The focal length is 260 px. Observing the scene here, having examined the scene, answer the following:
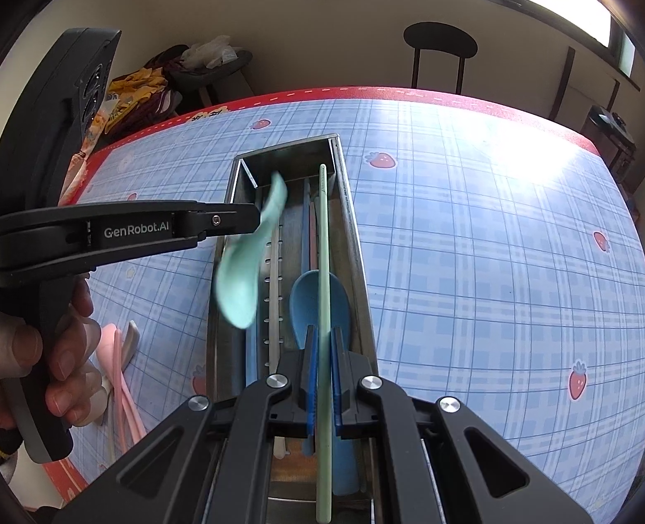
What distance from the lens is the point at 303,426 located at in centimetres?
6.1

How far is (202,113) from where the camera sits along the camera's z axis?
1.265 ft

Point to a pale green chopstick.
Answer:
(323, 239)

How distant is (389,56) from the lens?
743 mm

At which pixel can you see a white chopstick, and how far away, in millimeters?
[275,273], 196 millimeters

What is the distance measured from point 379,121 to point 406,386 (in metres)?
0.280

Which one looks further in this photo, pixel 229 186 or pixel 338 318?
pixel 229 186

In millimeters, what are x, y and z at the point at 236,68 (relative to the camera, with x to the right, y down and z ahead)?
(-327, -736, 720)

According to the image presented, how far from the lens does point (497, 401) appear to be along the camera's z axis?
0.123 meters

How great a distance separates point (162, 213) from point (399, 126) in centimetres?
27.2

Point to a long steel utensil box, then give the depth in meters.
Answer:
(348, 223), 0.157 meters

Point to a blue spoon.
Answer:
(314,298)

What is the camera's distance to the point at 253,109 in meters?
0.340

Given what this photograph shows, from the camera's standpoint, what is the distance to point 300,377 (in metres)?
0.080

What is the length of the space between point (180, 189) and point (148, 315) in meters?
0.164

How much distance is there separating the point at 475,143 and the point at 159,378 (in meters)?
0.403

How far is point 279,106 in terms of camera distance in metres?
0.329

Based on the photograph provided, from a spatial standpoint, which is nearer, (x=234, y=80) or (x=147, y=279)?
(x=147, y=279)

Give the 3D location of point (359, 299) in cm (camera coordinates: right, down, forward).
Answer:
(2.0, 2.0, 13.4)

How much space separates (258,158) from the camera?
214mm

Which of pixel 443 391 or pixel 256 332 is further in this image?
pixel 256 332
